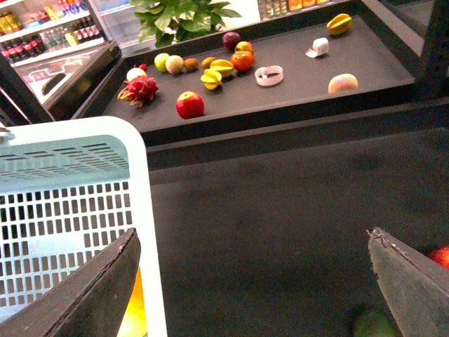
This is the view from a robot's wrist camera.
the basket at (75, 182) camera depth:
433 mm
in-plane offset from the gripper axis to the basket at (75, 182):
left by 242 mm, down by 162 mm
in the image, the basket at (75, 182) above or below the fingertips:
above
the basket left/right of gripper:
left
